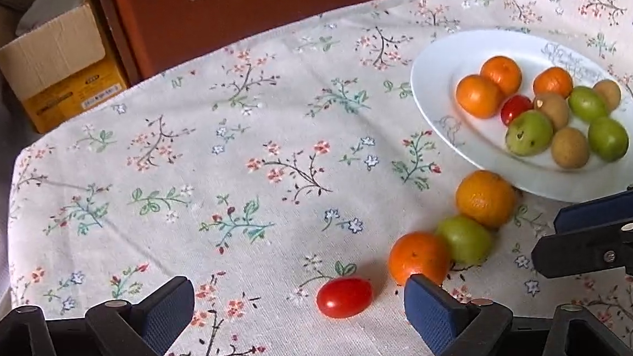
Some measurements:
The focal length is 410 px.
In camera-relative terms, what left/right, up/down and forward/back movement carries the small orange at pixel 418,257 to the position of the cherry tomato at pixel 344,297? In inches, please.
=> 1.4 left, 0.7 down, 0.0 back
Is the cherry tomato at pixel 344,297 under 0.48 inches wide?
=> Nope.
